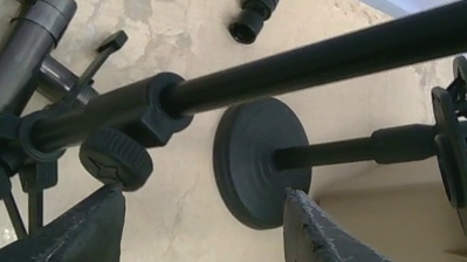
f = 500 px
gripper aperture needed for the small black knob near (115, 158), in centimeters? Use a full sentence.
Edge to edge, the small black knob near (115, 158) spans 2.1 cm.
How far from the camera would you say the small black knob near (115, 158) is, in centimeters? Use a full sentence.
The small black knob near (115, 158) lies at roughly 14.4 cm from the camera.
